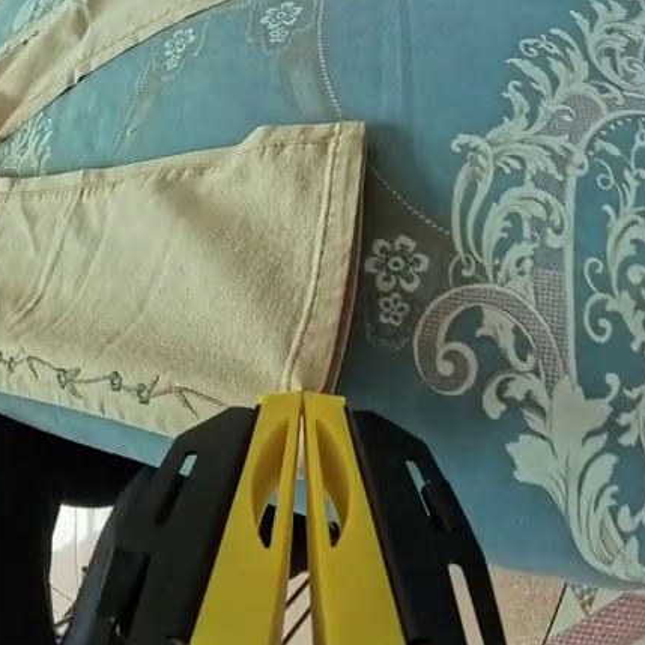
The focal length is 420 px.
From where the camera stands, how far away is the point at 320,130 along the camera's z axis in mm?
297

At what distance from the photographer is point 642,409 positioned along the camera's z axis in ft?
0.689

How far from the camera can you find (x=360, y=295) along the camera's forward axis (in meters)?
0.279

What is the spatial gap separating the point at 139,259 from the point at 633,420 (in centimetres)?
37.4

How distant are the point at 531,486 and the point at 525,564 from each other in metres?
0.057

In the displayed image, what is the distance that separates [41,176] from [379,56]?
38.3cm

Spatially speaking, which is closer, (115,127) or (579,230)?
(579,230)

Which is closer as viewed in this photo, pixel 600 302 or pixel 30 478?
pixel 600 302

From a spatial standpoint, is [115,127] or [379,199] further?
[115,127]

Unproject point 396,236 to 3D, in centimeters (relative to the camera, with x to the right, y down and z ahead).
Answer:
(4.9, -5.8, 28.0)

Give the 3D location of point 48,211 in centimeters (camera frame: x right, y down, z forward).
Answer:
(-28.8, -13.2, 39.5)

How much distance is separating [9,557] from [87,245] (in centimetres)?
33.4

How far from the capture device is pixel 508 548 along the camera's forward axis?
224mm

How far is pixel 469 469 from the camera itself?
0.770ft

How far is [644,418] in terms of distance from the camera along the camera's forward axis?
208 millimetres

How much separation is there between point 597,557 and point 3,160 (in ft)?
2.534

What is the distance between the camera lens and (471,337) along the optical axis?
0.251 metres

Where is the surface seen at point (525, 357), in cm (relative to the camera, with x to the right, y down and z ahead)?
(12.2, 1.7, 23.9)

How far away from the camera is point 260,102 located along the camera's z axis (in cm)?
33.5

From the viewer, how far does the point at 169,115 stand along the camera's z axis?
1.213 ft

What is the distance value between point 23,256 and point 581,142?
517mm
